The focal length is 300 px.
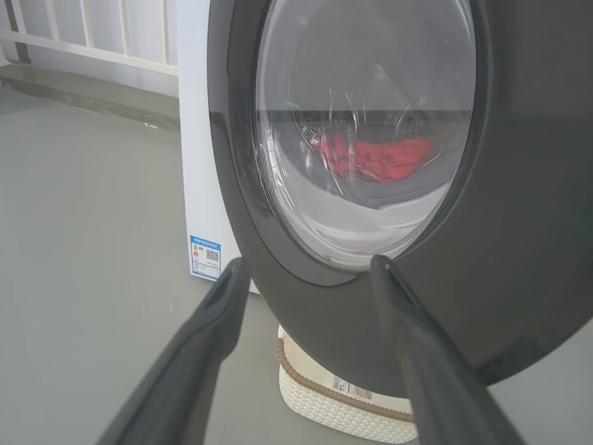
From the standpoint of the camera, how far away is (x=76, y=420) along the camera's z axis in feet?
1.48

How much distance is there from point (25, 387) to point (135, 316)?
0.653 ft

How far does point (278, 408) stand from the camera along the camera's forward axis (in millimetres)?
511

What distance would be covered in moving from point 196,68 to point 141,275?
496mm

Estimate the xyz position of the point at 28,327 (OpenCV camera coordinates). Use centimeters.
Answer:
(-51.1, 20.1, 56.5)

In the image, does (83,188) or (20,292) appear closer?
(20,292)

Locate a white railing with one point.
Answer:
(71, 47)

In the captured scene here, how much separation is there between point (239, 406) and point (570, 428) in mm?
683

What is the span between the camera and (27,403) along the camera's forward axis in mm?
458

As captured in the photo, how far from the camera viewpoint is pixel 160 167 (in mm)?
1151

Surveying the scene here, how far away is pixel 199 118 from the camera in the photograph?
0.49 m

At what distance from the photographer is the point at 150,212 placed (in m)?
0.92

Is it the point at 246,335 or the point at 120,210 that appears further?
the point at 120,210

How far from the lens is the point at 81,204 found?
2.934ft

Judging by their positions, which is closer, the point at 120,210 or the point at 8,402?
the point at 8,402

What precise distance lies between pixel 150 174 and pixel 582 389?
140.9 cm

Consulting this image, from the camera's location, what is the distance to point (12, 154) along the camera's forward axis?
106.7 cm

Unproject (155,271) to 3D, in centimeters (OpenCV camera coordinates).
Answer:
(-33.8, 12.1, 73.2)
